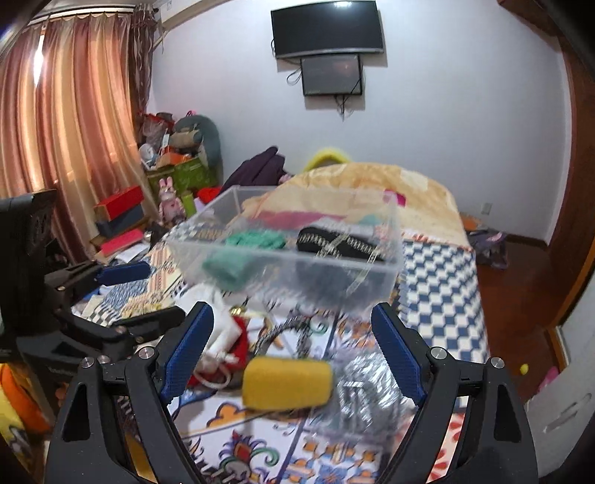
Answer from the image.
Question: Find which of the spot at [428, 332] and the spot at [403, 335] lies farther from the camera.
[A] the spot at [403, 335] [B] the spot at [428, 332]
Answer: [B] the spot at [428, 332]

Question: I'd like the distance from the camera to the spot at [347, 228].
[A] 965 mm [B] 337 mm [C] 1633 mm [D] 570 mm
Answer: [B] 337 mm

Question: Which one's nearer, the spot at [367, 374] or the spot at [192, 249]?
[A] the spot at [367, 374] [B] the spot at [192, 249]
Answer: [A] the spot at [367, 374]

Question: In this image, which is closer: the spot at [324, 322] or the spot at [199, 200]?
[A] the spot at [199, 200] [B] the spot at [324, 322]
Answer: [B] the spot at [324, 322]

